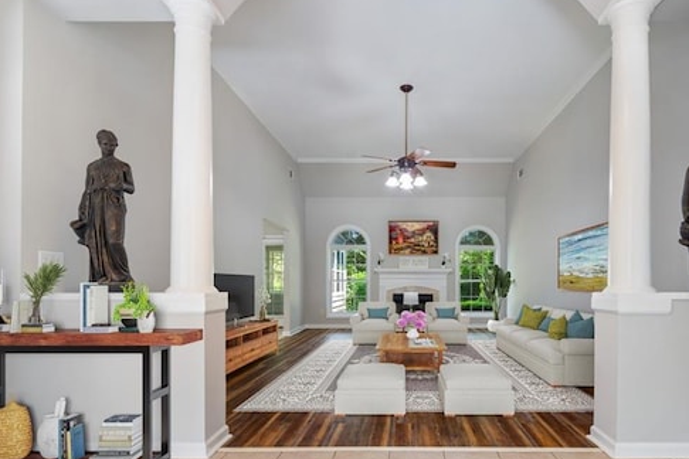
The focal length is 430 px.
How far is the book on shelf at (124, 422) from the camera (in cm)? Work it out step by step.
Edge pixels: (102, 421), (142, 421)
Actual size ≈ 24.2 cm
Apparent size = 142 - 102 = 40 px
Depth = focal length × actual size / apparent size = 430 × 24.2 / 40 = 260.1 cm
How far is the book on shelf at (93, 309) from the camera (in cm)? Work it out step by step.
Edge pixels: (94, 282), (94, 327)
Actual size ≈ 27.3 cm
Apparent size = 327 - 282 = 45 px
Depth = focal length × actual size / apparent size = 430 × 27.3 / 45 = 260.9 cm
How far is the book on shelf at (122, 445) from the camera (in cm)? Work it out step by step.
Edge pixels: (97, 448), (142, 446)
Actual size ≈ 27.0 cm
Apparent size = √((142 - 97)² + (448 - 446)²) = 45 px
Depth = focal length × actual size / apparent size = 430 × 27.0 / 45 = 258.0 cm
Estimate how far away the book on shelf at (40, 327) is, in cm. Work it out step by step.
Edge pixels: (20, 328), (56, 327)
Actual size ≈ 21.0 cm
Apparent size = √((56 - 20)² + (328 - 327)²) = 36 px
Depth = focal length × actual size / apparent size = 430 × 21.0 / 36 = 250.8 cm
